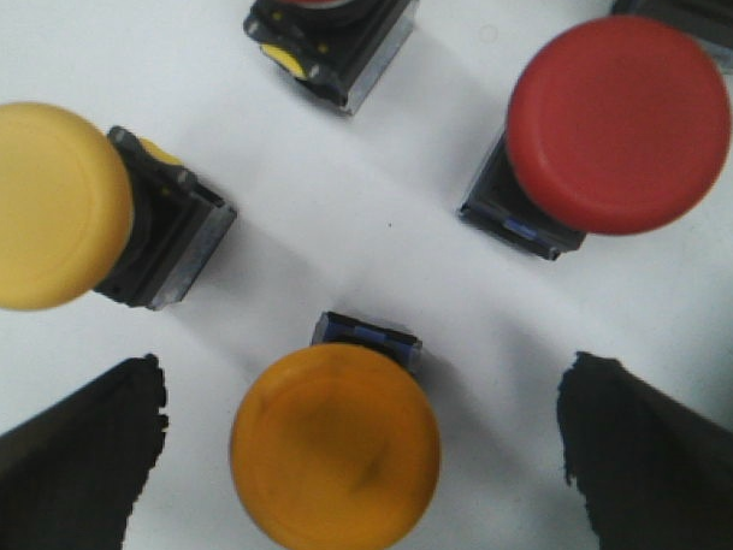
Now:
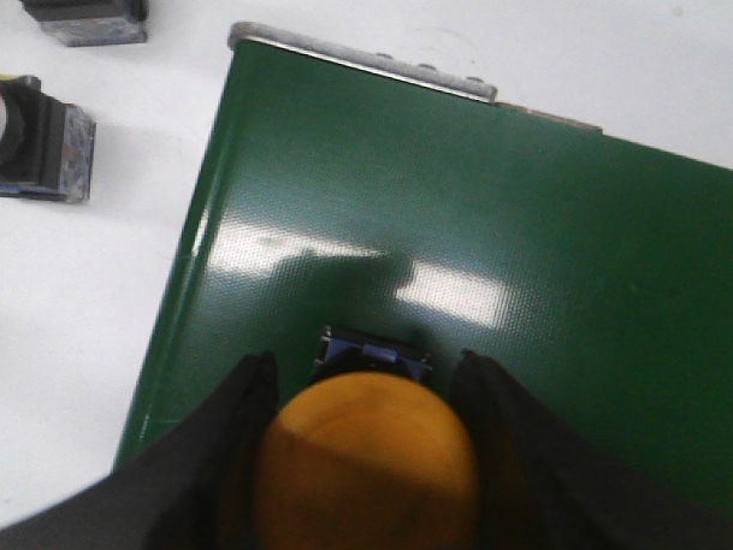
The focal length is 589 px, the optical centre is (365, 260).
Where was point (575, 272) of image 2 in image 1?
out of view
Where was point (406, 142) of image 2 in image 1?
out of view
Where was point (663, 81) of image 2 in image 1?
out of view
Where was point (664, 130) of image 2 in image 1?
out of view
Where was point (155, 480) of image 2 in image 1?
on the gripper
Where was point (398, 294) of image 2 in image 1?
out of view
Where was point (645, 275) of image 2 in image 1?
out of view
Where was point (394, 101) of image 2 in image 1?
out of view
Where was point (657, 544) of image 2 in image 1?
on the gripper
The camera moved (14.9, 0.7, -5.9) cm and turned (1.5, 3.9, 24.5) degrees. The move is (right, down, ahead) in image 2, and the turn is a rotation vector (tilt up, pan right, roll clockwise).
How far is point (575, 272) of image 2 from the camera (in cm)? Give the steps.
Same point in image 1: out of view, so can't triangulate
Estimated depth: about 17.0 cm
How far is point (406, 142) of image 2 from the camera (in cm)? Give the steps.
Same point in image 1: out of view, so can't triangulate
Estimated depth: about 17.1 cm
